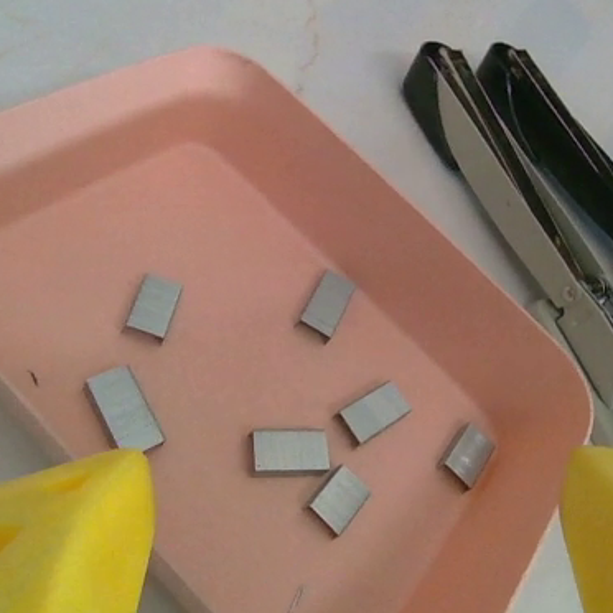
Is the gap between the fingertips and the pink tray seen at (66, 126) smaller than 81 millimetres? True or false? false
